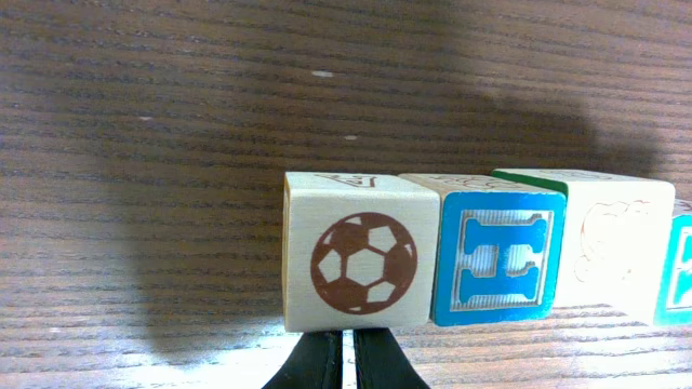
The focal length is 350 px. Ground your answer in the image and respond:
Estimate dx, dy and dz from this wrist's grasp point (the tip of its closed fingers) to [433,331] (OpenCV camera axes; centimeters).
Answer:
(2.8, 1.0, 1.7)

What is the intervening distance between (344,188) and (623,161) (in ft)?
0.339

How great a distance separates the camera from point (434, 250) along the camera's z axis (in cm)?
7.1

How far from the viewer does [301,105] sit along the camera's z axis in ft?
0.300

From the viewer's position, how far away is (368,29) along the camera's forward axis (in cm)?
9.2

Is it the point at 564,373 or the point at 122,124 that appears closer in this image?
the point at 122,124

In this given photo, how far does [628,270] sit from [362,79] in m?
0.080

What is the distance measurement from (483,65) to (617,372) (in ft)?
0.416

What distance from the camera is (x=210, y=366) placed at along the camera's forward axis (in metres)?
0.099

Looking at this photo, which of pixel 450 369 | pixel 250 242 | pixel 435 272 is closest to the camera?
pixel 435 272

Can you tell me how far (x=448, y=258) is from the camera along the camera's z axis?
72 mm

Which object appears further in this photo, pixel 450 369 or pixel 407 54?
pixel 450 369

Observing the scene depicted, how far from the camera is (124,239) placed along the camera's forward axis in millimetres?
88

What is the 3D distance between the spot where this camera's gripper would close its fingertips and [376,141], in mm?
49

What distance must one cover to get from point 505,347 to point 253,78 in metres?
0.117

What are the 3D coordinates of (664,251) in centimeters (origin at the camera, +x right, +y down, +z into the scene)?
(7.6, 1.4, 8.4)

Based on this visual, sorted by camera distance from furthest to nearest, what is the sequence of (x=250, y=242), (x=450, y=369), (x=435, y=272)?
(x=450, y=369) > (x=250, y=242) > (x=435, y=272)

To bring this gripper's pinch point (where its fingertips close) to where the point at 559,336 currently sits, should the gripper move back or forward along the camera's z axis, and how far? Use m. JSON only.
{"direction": "forward", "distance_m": 0.028}

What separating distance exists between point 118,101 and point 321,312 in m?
0.069

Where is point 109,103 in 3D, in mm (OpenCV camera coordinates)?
(-57, -22, 82)

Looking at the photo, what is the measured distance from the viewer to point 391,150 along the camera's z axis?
0.098 metres

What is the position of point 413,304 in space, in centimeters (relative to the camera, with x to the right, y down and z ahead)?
(1.3, 2.2, 7.2)

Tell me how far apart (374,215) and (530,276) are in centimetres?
3.9

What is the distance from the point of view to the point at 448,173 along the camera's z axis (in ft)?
0.337

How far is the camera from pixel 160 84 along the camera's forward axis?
8.4cm

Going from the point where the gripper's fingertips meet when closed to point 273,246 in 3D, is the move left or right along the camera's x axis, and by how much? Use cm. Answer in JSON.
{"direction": "left", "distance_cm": 2.0}
